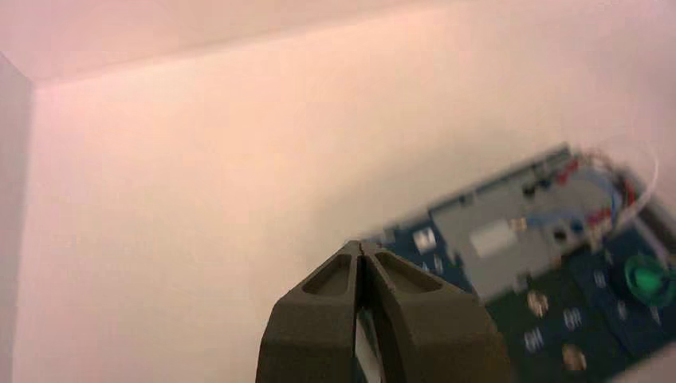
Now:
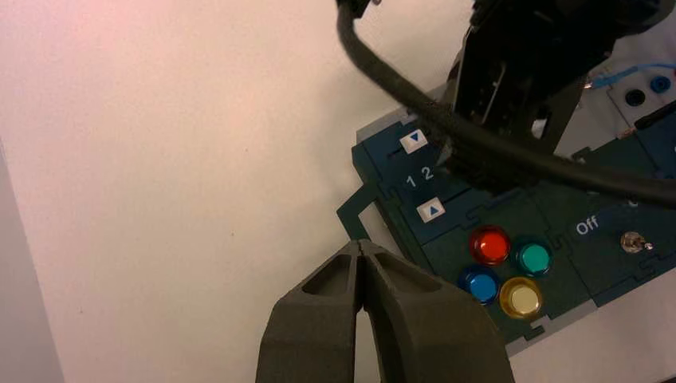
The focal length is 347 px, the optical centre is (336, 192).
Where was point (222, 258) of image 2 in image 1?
[207, 348]
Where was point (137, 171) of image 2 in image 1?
[144, 259]
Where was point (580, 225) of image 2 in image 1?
[527, 334]
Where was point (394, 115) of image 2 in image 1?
[375, 231]
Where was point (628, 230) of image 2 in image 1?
[566, 344]
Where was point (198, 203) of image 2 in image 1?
[195, 293]
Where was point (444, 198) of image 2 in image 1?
hidden
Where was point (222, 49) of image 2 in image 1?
[238, 163]
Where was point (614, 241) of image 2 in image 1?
[556, 352]
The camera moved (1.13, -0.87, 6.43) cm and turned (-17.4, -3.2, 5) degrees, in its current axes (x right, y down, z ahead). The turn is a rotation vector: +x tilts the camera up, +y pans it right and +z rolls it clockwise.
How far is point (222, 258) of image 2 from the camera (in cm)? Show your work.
Same point in image 1: (207, 348)
Lens distortion: small
Corrected for the turn = (207, 348) rotated by (17.4, 3.2, -5) degrees = (247, 240)
Disparity in x = 247 − 222 = 25 px
Pixels from centre = 247 − 336 = -89 px
Depth = (focal length × move right − pixels from centre × move ahead) ÷ disparity = (347 × 1.13 − (-89) × 6.43) ÷ 25 = (392.11 − (-572.27)) ÷ 25 = 964.38 ÷ 25 = 38.6 cm
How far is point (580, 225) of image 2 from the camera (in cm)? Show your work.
Same point in image 1: (527, 334)
Lens distortion: small
Corrected for the turn = (527, 334) rotated by (17.4, 3.2, -5) degrees = (546, 207)
Disparity in x = 546 − 580 = -34 px
Pixels from centre = 546 − 336 = 210 px
Depth = (focal length × move right − pixels from centre × move ahead) ÷ disparity = (347 × 1.13 − 210 × 6.43) ÷ (-34) = (392.11 − 1350.3) ÷ (-34) = -958.19 ÷ (-34) = 28.2 cm
